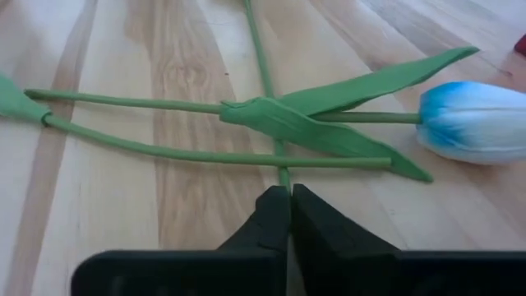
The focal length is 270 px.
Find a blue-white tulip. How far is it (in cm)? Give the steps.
Location: (472, 128)
Edges: (471, 81), (471, 162)
Apparent size = 162 - 81 = 81 px
Physical size ≈ 3.7 cm
Depth = focal length * physical size / apparent size = 270 * 3.7 / 81 = 12.3 cm
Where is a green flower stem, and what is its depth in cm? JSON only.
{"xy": [256, 159], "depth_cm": 12.1}
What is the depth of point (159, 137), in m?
0.132
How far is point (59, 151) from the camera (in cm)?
12.1
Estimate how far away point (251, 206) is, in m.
0.110
